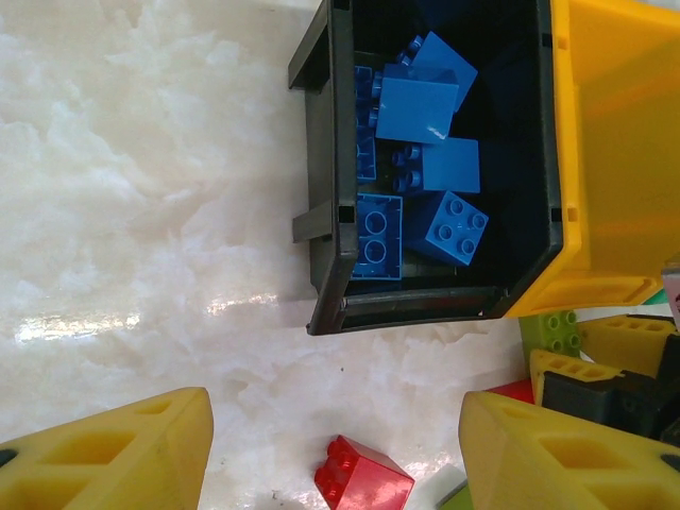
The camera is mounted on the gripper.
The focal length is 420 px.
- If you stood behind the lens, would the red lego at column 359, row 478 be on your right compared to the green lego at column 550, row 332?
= no
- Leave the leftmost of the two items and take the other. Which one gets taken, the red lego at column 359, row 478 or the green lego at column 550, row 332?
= the green lego
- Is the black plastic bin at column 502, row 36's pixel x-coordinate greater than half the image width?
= yes
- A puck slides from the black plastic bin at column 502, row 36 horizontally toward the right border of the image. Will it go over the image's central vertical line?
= no
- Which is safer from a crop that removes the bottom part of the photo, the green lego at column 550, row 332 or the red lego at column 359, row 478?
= the green lego
